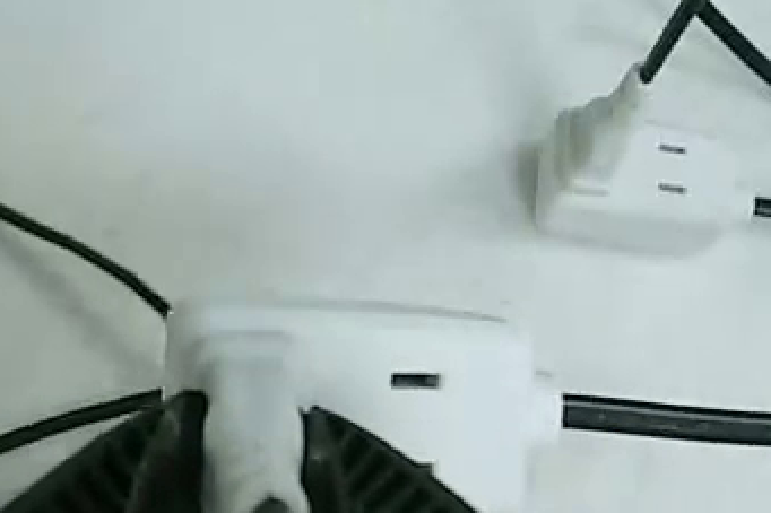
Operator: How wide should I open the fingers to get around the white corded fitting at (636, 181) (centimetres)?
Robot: Something like 4.5 centimeters.
